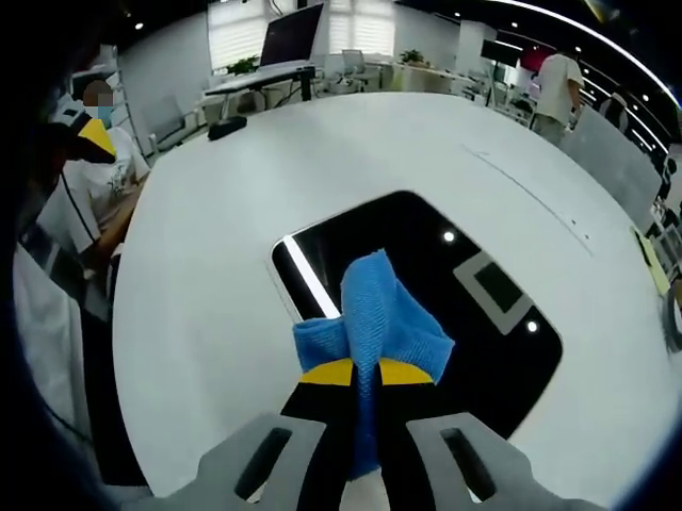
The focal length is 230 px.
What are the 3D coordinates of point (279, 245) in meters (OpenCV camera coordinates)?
(-0.064, -0.013, 0.181)

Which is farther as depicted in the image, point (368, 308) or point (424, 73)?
point (424, 73)

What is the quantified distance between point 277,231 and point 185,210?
15.6cm

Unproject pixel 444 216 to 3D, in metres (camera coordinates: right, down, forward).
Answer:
(0.087, -0.043, 0.205)

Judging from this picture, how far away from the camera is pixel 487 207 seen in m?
0.228

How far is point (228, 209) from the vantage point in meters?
0.222

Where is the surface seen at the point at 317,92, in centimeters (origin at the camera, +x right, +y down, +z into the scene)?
(-70.2, -308.4, 321.5)

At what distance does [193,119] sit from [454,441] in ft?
9.224

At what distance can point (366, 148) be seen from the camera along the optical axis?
0.992 feet

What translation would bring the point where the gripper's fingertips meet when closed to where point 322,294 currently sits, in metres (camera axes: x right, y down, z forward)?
(-0.034, -0.032, 0.028)

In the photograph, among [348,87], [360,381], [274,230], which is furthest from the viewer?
[348,87]

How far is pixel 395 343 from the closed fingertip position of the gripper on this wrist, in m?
0.022

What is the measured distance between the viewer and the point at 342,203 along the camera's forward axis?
8.72 inches

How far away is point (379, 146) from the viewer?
309mm

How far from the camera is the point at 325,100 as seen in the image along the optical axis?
1.704 ft

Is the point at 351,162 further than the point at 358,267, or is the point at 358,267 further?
the point at 351,162

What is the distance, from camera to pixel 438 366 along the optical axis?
0.111m

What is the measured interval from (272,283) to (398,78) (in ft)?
13.172

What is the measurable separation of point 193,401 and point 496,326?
0.744 feet

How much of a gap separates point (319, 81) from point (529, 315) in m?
4.475

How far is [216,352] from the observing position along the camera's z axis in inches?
5.09

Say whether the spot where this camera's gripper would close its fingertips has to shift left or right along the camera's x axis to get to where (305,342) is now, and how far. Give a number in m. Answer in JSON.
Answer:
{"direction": "left", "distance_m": 0.040}

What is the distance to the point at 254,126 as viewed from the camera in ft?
1.322

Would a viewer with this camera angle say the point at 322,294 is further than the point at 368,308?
Yes

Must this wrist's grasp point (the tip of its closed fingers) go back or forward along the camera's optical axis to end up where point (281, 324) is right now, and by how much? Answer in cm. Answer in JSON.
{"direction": "forward", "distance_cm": 1.9}

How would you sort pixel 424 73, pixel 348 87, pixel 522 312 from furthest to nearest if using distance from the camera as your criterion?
1. pixel 348 87
2. pixel 424 73
3. pixel 522 312

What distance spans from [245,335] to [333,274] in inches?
3.12
